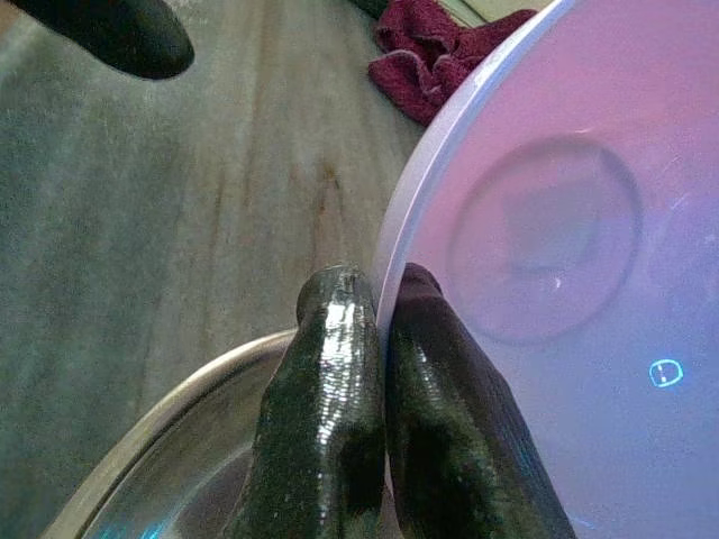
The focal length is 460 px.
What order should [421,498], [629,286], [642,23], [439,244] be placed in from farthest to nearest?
[629,286]
[439,244]
[642,23]
[421,498]

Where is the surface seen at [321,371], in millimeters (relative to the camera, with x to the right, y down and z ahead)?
(-5, 15, 62)

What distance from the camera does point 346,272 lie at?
0.09m

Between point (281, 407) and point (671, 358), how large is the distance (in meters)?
0.14

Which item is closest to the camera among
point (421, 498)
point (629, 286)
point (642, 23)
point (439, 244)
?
point (421, 498)

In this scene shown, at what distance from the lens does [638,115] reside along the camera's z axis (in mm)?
119

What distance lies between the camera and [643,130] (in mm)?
124

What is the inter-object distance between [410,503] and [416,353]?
21mm

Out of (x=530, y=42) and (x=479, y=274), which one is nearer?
(x=530, y=42)

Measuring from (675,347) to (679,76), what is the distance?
3.44 inches

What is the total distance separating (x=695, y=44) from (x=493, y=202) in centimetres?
5.5

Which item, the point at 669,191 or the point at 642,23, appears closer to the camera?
the point at 642,23

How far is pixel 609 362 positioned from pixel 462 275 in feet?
0.21

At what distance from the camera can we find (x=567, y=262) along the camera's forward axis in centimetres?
13.9

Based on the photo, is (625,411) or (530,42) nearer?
(530,42)

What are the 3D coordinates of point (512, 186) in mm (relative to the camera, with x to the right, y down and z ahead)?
(42, -21, 124)

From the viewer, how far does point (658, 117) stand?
121mm

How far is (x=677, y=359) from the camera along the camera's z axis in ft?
0.49

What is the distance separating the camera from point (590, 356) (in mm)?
149

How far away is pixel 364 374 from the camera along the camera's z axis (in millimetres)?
63

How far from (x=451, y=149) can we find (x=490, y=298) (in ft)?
0.26

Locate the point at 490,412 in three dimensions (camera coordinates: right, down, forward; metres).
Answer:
(0.017, 0.020, 0.059)

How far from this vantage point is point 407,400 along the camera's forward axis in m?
0.06
